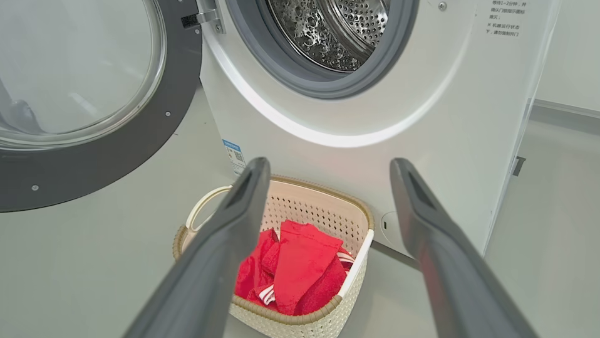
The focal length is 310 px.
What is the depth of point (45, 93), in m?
0.37
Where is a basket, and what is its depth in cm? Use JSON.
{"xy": [302, 202], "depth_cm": 55.1}
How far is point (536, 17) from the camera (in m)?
0.25
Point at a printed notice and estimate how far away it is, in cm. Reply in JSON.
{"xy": [508, 6], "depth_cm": 26.2}
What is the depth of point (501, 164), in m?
0.34
